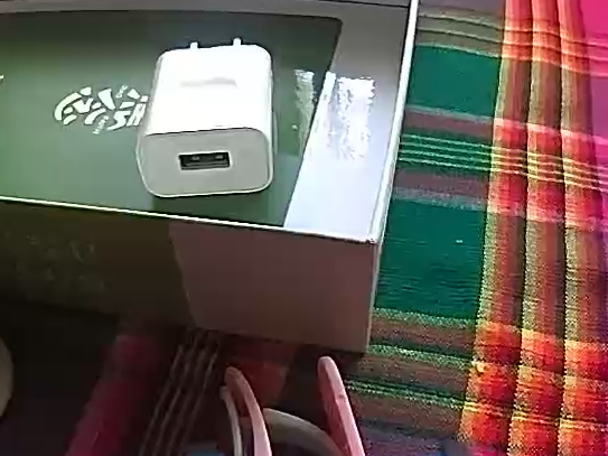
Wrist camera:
which one is more distant the white plug-in charger block or the shallow rectangular green cardboard box seen at 43,30 The shallow rectangular green cardboard box
For my lab report, what is the width of the white plug-in charger block? 32 mm
